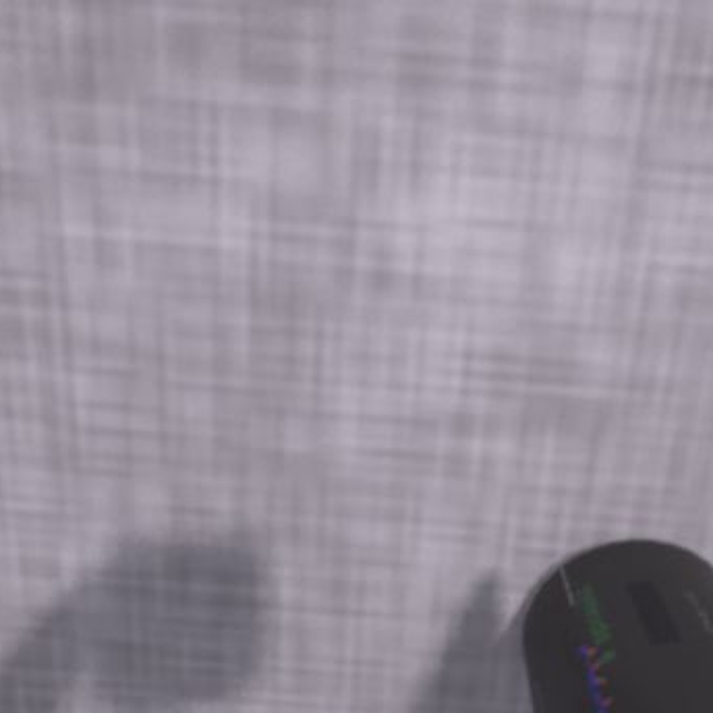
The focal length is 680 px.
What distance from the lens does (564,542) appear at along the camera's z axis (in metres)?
0.197

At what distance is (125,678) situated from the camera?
227 mm

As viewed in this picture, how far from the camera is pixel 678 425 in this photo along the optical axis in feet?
0.602

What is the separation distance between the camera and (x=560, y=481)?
192mm

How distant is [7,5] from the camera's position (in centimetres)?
17.7

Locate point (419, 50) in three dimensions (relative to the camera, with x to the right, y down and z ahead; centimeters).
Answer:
(1.6, -7.5, 16.7)

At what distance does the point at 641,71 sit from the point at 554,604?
142 millimetres

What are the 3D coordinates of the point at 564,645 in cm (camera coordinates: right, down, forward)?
(5.3, 7.4, 16.7)

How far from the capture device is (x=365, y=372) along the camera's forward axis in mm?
191

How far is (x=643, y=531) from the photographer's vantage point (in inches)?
7.61

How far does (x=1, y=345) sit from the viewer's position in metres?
0.202

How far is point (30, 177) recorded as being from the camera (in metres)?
0.188

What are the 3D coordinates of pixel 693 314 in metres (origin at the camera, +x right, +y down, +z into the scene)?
(0.091, -0.011, 0.175)
